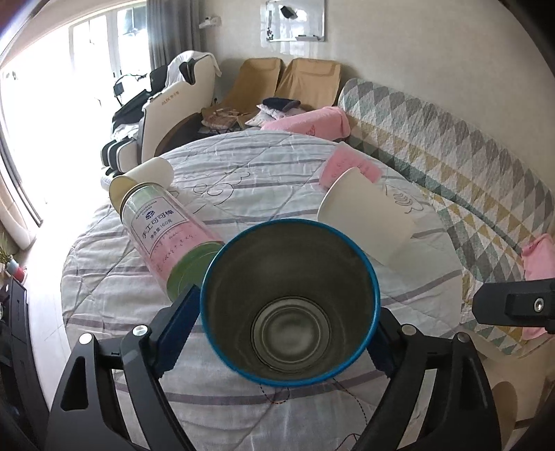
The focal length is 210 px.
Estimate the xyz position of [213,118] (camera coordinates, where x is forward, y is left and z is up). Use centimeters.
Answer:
(164.8, 51.8, 96.3)

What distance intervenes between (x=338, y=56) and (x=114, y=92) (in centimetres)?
195.3

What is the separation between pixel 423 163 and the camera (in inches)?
36.14

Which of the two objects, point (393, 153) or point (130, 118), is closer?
point (393, 153)

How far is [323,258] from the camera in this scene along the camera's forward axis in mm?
99

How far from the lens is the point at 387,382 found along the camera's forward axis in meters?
0.121

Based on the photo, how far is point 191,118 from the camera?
162.7cm

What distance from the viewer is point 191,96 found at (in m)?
1.516

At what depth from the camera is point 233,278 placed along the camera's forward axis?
9.5 cm

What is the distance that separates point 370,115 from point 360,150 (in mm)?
231

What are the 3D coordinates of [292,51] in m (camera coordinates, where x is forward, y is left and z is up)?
(1.310, -0.168, 1.454)

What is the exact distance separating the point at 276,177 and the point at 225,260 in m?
0.249

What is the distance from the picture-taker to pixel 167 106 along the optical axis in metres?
1.322

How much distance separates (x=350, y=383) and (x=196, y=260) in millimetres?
152

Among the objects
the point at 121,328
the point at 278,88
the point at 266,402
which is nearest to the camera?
the point at 266,402

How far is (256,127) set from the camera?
137.9cm

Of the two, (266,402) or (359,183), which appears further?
(359,183)
